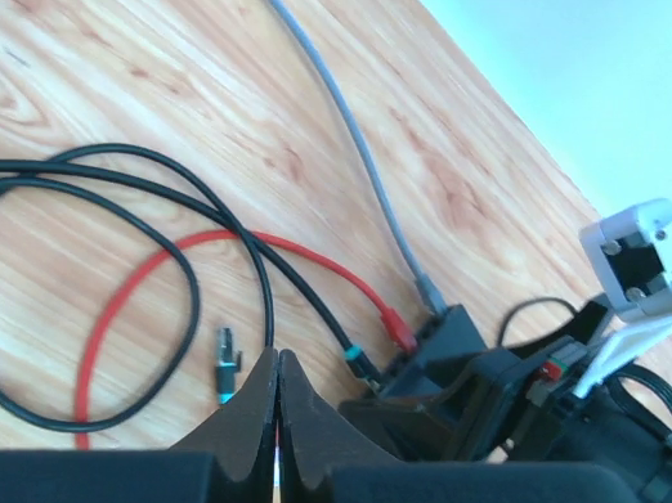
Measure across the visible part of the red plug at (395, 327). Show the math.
Real size ≈ 3.4 cm
Opposite edges: (384, 313), (414, 350)
Size in the image = √((414 - 384)² + (350 - 313)²) = 48 px
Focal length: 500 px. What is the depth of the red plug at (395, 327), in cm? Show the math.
Depth = focal length · real size / size in the image = 500 · 3.4 / 48 = 35.4 cm
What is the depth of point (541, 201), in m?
0.499
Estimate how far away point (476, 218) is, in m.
0.440
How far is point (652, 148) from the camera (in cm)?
48.3
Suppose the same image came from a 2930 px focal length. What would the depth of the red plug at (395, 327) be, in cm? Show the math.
Depth = focal length · real size / size in the image = 2930 · 3.4 / 48 = 207.5 cm
